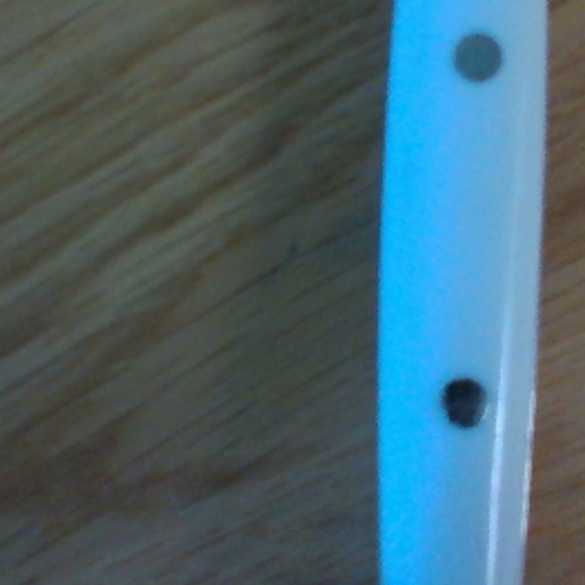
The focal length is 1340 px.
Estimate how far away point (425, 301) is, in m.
0.132
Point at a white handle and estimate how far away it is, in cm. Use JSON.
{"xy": [463, 250], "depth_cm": 13.2}
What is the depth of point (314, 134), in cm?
15.0
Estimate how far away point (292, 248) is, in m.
0.149
